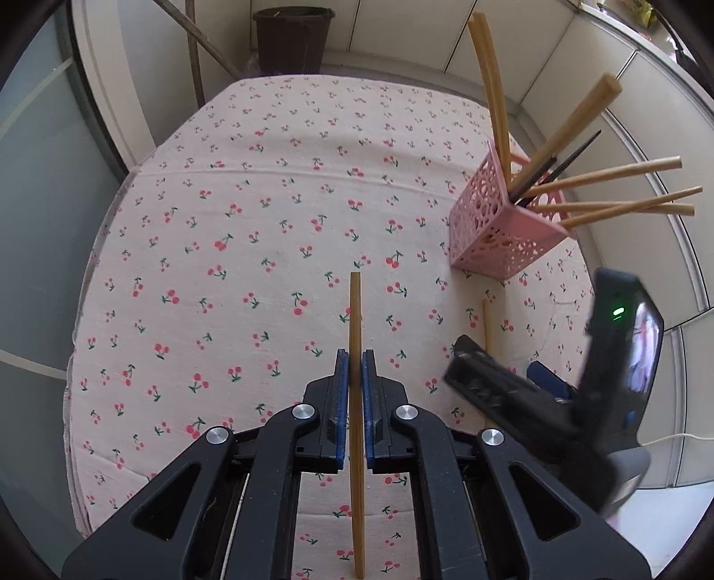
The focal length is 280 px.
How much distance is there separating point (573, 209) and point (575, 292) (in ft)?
0.582

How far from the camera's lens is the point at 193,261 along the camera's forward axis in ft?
0.679

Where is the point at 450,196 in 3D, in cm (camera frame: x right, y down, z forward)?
(10.5, -10.6, 28.4)

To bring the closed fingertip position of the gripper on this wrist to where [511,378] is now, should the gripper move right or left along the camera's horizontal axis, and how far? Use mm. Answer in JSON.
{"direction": "right", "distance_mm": 88}

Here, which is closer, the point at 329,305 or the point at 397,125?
the point at 329,305

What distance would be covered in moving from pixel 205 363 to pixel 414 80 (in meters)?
1.228

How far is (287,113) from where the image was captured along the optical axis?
0.952ft

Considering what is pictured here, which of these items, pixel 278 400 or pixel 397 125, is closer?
pixel 278 400

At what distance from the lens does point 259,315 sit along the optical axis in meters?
0.201

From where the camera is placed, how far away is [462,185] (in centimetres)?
29.4

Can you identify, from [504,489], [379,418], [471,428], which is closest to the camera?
[504,489]

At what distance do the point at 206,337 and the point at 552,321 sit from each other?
13.36 inches

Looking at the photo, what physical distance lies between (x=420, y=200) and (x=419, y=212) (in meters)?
0.017

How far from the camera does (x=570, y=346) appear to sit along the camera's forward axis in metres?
0.244

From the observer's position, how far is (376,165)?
0.279m

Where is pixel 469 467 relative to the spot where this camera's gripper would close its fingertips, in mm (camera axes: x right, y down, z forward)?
(31, 13, -72)

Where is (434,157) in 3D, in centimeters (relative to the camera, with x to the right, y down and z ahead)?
(9.4, -16.2, 29.5)

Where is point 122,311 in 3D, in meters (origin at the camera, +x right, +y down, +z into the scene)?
(-0.206, 0.017, 0.177)

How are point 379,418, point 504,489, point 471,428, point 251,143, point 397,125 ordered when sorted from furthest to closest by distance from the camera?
1. point 397,125
2. point 251,143
3. point 471,428
4. point 379,418
5. point 504,489

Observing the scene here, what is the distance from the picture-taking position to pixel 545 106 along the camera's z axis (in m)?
0.738

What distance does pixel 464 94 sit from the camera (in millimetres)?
927

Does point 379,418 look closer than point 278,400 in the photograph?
Yes

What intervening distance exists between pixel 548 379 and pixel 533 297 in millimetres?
106

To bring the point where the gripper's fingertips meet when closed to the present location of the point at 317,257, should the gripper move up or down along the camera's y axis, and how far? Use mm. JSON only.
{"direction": "up", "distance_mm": 63}

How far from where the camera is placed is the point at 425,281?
0.238m

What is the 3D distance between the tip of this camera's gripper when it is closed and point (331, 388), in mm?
43

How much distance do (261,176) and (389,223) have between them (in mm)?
138
